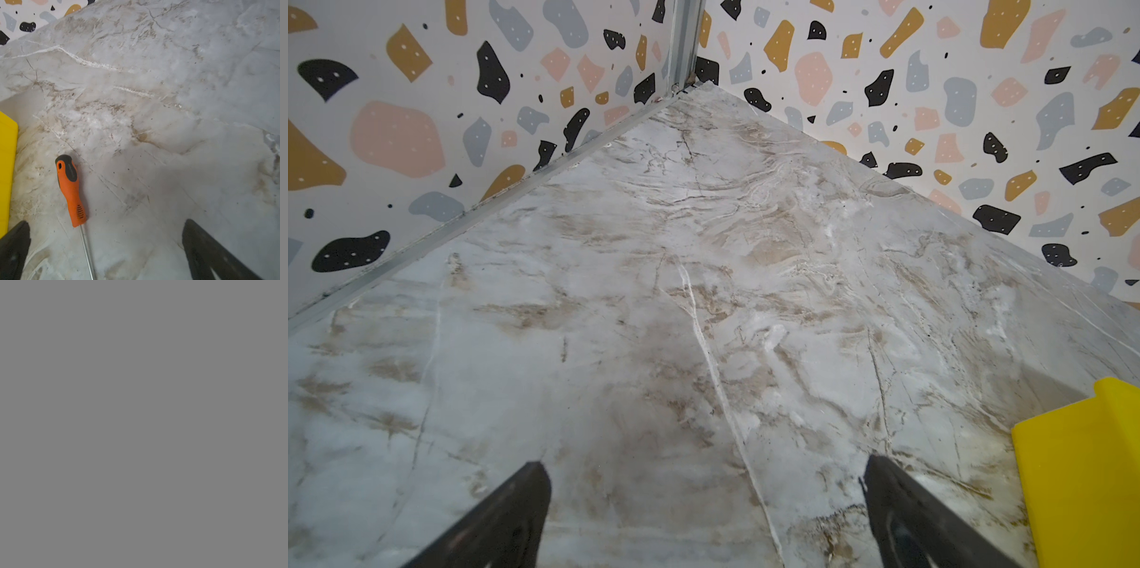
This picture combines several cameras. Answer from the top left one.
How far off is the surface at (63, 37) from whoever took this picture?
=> 13.4 inches
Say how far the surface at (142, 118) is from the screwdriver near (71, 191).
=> 5.1 inches
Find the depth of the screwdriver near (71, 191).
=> 6.9 inches
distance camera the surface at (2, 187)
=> 7.4 inches
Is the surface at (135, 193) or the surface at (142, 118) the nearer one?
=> the surface at (135, 193)
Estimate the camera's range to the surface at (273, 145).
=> 7.7 inches
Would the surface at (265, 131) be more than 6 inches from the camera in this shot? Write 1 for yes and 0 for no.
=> 1
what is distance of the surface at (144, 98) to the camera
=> 9.4 inches
